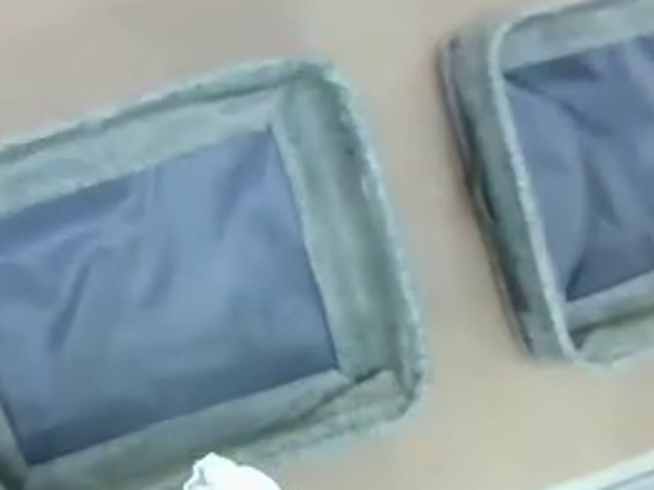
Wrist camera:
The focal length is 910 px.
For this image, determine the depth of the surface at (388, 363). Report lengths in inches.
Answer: Roughly 22.2 inches from the viewpoint.
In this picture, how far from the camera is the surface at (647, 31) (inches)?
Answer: 24.2 inches or so.
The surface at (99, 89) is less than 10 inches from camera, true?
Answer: Nope
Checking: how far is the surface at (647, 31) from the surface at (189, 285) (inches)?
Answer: Straight line: 14.4 inches.
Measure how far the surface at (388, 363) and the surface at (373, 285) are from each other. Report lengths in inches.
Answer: Close to 1.9 inches.
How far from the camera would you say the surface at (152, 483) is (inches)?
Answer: Its depth is about 20.8 inches.
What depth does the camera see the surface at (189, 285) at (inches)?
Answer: About 22.0 inches.
